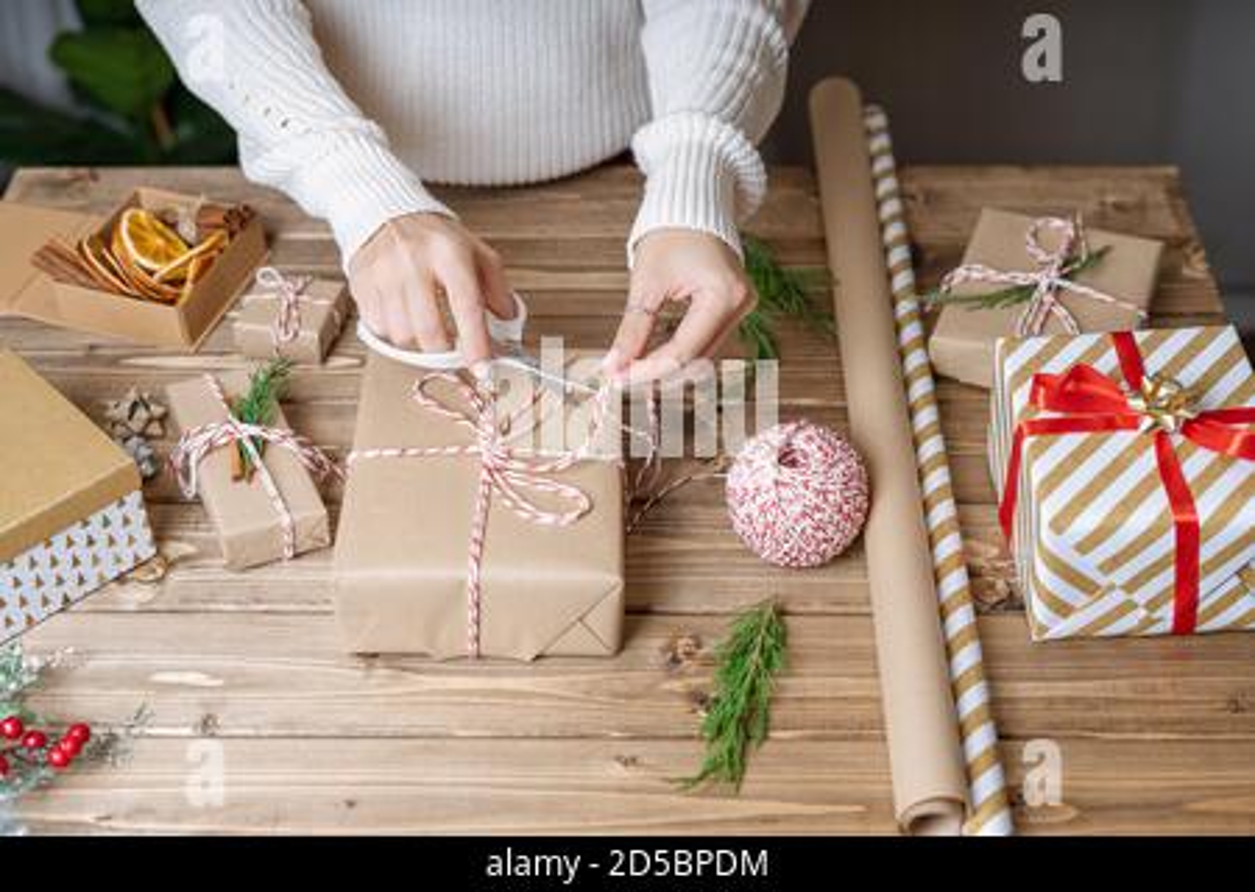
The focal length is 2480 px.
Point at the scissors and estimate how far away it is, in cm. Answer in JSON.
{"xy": [503, 349], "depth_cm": 159.4}
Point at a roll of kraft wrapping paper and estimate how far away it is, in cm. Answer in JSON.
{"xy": [891, 480], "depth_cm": 158.1}
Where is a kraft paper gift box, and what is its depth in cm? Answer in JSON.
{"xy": [436, 542], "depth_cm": 148.2}
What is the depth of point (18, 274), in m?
1.75
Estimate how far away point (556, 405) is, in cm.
156.3
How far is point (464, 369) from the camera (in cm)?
158.2
